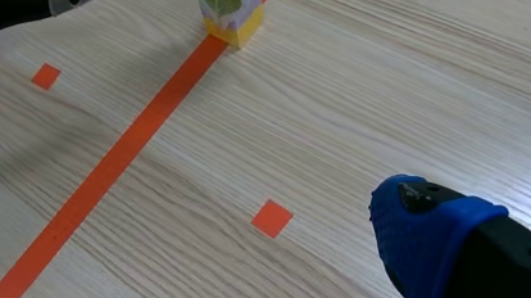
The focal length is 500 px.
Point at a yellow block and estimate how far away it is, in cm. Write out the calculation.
Position in the image: (236, 37)
Opposite edges: (212, 35), (261, 23)
Apparent size = √((261 - 212)² + (35 - 23)²) = 50 px
Real size ≈ 3.8 cm
Depth = focal length · real size / apparent size = 500 · 3.8 / 50 = 38.0 cm
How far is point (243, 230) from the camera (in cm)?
31.8
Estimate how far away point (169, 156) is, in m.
0.349
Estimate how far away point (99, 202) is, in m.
0.344
